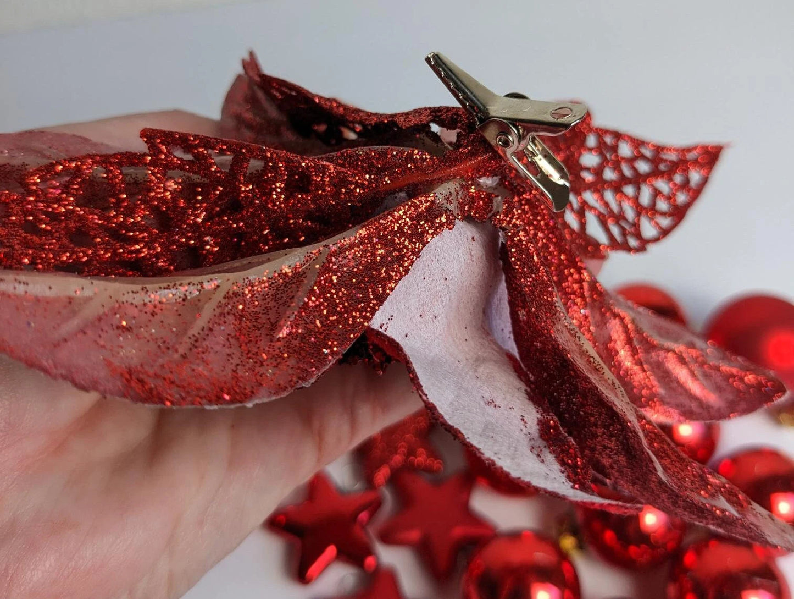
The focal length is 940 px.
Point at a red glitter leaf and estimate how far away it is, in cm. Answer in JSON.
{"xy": [646, 342], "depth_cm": 24.0}
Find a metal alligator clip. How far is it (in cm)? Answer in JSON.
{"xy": [515, 126], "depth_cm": 20.3}
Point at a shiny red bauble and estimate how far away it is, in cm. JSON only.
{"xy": [632, 536], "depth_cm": 26.9}
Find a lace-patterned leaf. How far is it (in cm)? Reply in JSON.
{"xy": [326, 119], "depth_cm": 23.0}
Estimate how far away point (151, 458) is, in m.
0.231
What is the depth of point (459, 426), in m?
0.209
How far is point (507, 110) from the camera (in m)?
0.203
